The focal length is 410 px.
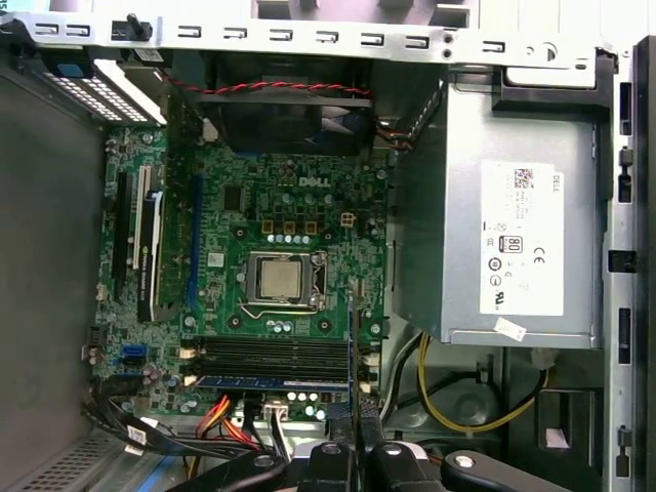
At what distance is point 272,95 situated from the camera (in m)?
0.207

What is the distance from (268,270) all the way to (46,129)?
18.7 centimetres

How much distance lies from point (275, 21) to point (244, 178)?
0.554ft

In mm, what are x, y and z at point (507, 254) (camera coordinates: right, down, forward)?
(92, 2, 205)

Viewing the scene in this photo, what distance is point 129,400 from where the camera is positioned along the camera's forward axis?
1.092ft

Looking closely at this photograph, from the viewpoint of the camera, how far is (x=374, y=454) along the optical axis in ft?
0.349

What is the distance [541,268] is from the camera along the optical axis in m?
0.205

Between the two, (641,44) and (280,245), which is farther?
(280,245)

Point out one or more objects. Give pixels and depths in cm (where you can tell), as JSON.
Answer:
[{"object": "blue strip", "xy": [272, 382], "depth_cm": 31.9}, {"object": "processor socket", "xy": [279, 278], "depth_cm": 33.9}, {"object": "ram", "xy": [354, 350]}]

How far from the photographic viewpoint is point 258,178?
1.144 feet

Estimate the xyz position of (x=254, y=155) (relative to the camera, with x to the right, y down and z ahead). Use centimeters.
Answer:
(-6.1, -8.1, 34.8)

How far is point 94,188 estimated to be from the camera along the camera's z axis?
0.337 metres

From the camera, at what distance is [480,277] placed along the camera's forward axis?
0.205 m

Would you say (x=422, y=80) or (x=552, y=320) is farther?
(x=422, y=80)

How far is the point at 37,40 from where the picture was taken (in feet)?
0.646

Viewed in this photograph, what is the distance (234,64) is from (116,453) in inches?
11.47

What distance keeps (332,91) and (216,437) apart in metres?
0.244
